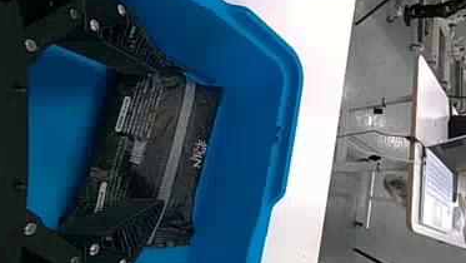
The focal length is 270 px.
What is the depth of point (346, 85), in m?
2.011
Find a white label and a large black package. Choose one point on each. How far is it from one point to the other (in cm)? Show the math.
White label: pixel (126, 102), depth ≈ 19.2 cm
Large black package: pixel (158, 118), depth ≈ 20.7 cm
Offset across the image ≈ 2.0 cm
Depth offset = 20.7 − 19.2 = 1.5 cm
Distance = √(offset across the image² + depth offset²) = √(2.0² + 1.5²) = 2.5 cm
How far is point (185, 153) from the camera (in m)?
0.223
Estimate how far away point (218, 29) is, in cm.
19.1
